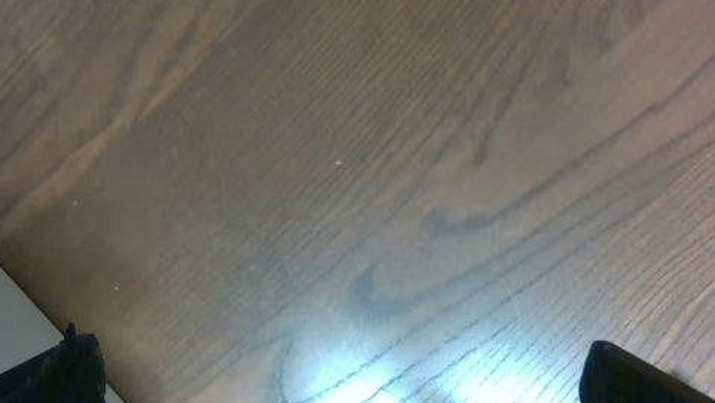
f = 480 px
How far does the camera sit from point (x=529, y=249)? Roughly is fine.
Answer:
Somewhere near 34 cm.
how far away is point (x=509, y=46) from the camera in this shot
Roughly is fine.
Answer:
It's about 32 cm away.
How far back from the lens is point (x=567, y=333)? Roughly is fine.
Answer:
Point (x=567, y=333) sits about 34 cm away.
the depth at point (x=543, y=259)? Roughly is fine.
Answer:
The camera is 34 cm from point (x=543, y=259).
